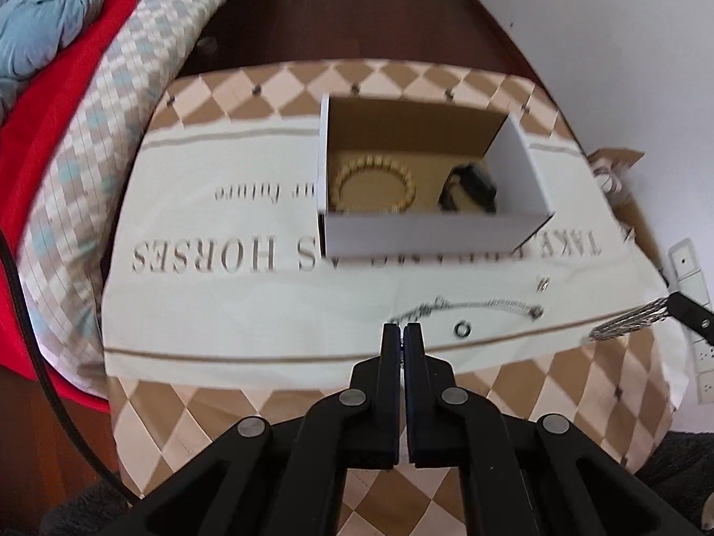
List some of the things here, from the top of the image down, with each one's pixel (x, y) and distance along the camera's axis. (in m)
white cardboard box: [428, 138]; 0.310 m
beaded bracelet: [385, 164]; 0.307 m
black wristwatch: [472, 179]; 0.296 m
silver chain necklace: [534, 311]; 0.277 m
black ring: [462, 329]; 0.257 m

